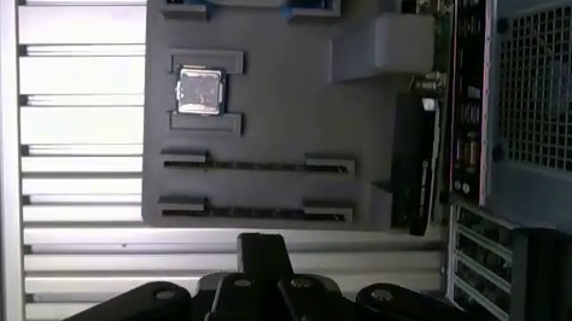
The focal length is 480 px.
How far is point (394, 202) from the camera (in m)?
0.333
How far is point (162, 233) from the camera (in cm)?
38.0
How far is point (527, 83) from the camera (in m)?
0.277
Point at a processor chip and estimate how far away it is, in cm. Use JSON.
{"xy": [198, 86], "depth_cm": 35.5}
